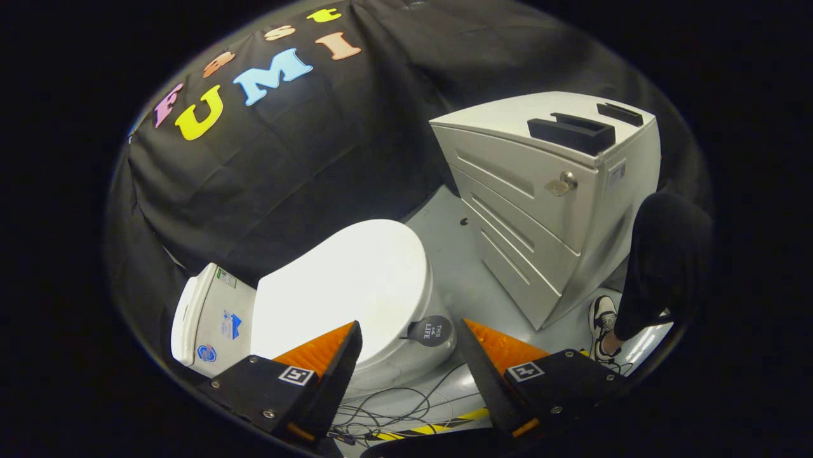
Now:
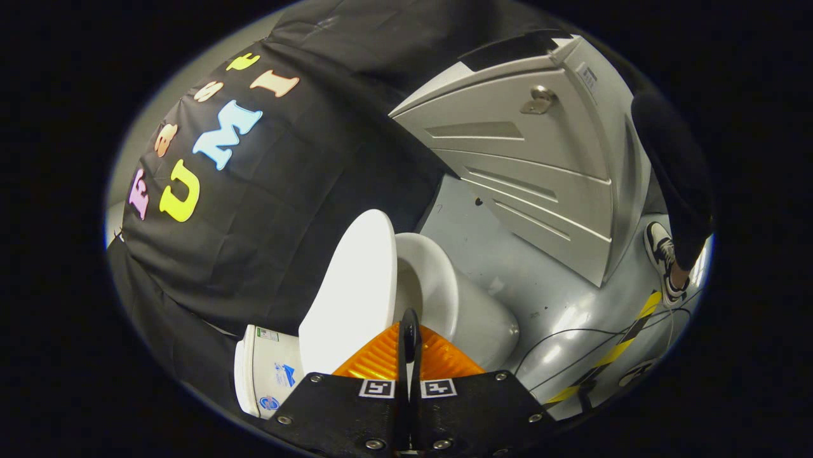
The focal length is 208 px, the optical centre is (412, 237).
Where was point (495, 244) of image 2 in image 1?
[461, 263]
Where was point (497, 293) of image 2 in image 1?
[447, 307]
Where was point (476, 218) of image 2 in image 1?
[455, 235]
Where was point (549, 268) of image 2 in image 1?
[499, 300]
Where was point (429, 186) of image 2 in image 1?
[425, 189]
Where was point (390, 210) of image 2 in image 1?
[381, 198]
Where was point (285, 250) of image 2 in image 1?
[269, 202]
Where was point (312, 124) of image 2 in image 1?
[351, 95]
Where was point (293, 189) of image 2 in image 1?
[303, 148]
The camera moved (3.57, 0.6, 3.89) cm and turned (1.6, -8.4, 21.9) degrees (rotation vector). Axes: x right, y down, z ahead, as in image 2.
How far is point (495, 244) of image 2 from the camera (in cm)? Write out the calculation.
In image 1: (461, 263)
Lens distortion: small
Corrected for the turn = (461, 263) rotated by (-1.6, 8.4, -21.9) degrees = (502, 243)
Shift in x = 502 − 495 = 7 px, too small to triangulate
Estimated depth ≈ 74.0 cm
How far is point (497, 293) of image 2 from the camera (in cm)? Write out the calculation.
In image 1: (447, 307)
Lens distortion: too large to triangulate
Estimated depth ≈ 64.4 cm
